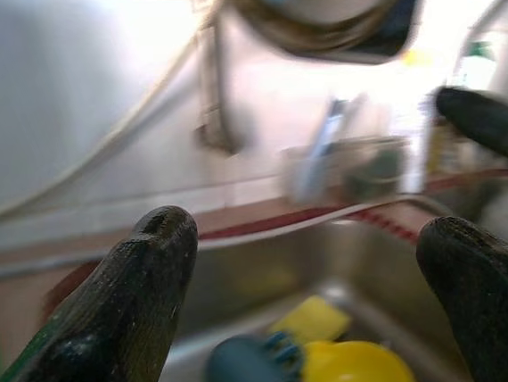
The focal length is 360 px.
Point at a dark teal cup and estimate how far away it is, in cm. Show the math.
Pixel: (252, 372)
Edges: (206, 374), (299, 374)
Span in the image = 299 − 206 = 93 px
True span ≈ 10.0 cm
Depth = focal length × true span / span in the image = 360 × 10.0 / 93 = 38.7 cm
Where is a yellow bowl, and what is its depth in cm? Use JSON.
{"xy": [357, 378], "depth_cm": 38.2}
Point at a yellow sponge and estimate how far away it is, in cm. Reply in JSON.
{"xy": [315, 320], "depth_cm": 50.2}
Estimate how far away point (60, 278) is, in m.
0.36
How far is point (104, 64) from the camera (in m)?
0.40
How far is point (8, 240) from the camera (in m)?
0.40
